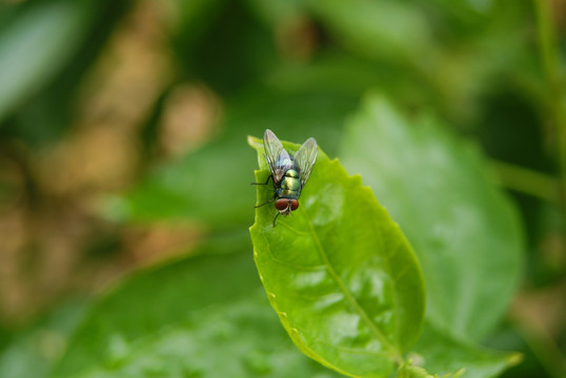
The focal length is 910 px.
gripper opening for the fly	6 millimeters.
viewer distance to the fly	101 millimeters.
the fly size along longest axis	10 millimeters.
